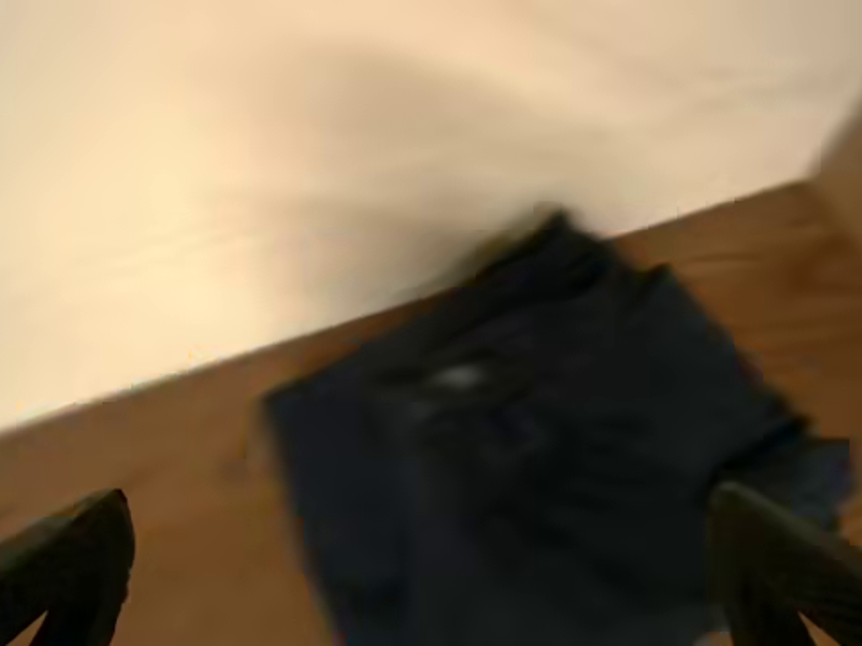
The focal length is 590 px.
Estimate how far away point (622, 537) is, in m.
0.344
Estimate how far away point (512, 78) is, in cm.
32.8
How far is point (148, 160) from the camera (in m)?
0.291
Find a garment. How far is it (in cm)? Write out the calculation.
Position in the image: (512, 445)
Endpoints: (330, 612), (738, 357)
Span in the image = √((738 - 330)² + (612 - 357)²) = 481 px
Physical span ≈ 30.4 cm
Depth = focal length × physical span / span in the image = 590 × 30.4 / 481 = 37.3 cm
